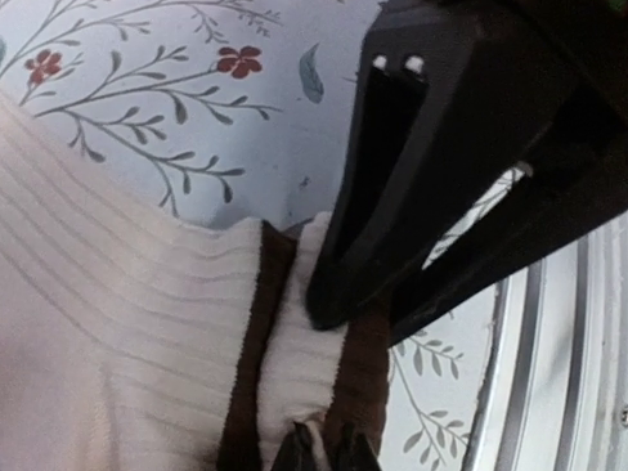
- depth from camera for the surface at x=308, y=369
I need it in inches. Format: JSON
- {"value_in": 3.8}
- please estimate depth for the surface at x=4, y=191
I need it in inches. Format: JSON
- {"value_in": 4.2}
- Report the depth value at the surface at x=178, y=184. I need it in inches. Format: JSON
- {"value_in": 5.1}
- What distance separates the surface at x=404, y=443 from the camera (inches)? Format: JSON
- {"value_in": 4.7}
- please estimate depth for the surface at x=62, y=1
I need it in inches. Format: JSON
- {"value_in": 5.5}
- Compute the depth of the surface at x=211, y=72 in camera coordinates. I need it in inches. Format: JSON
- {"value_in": 5.8}
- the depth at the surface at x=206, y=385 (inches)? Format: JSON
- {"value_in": 4.0}
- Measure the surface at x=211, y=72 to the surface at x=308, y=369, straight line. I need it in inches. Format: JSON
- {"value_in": 4.3}
